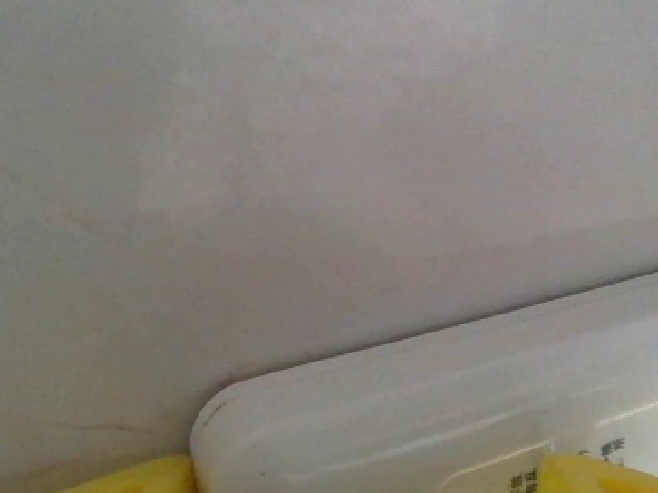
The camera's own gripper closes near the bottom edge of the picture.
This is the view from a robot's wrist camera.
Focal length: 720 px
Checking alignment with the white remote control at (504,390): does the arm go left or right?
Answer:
Right.
